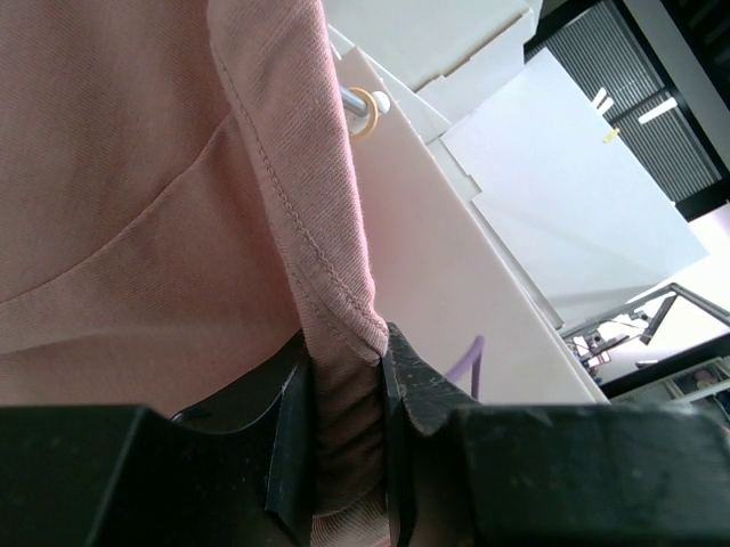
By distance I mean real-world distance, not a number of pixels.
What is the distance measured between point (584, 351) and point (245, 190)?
7.283 ft

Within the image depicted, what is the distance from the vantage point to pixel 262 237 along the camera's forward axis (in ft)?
0.474

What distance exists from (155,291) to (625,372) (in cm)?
351.5

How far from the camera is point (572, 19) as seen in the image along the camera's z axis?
3.292 meters

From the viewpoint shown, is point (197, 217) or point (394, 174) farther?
point (394, 174)

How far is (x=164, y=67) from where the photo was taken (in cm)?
13.9

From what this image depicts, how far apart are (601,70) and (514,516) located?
4.032 meters

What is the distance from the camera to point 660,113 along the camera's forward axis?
323.6 centimetres

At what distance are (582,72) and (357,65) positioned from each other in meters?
3.336

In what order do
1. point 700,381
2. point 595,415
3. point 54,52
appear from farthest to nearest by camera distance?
point 700,381
point 54,52
point 595,415

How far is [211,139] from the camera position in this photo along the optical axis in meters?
0.140

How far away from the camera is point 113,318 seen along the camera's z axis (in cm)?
14.9

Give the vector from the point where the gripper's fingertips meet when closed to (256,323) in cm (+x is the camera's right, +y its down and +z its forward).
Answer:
(-3.2, -0.1, 0.3)

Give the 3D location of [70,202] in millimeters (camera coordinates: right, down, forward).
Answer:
(-99, -26, 147)

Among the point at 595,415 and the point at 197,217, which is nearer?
the point at 595,415

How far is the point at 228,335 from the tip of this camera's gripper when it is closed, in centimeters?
4.3

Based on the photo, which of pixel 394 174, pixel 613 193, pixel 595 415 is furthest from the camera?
pixel 613 193

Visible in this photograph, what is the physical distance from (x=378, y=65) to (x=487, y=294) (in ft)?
2.257

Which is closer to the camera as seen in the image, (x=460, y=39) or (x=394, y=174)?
(x=394, y=174)

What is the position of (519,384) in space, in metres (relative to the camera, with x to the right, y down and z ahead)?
(0.247, 0.171, 0.726)

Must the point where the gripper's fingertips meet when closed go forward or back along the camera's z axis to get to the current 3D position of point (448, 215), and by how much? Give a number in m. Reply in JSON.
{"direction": "forward", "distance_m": 0.566}

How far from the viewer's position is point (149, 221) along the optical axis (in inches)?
5.75

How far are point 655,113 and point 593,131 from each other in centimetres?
199.3

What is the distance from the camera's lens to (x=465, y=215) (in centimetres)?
71.1

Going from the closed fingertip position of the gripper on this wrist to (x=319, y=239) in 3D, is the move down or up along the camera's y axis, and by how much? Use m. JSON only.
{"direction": "up", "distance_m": 0.025}

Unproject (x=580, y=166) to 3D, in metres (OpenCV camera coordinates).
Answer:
(0.871, -0.465, 1.825)

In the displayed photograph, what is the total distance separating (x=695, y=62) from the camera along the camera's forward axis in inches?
121.01
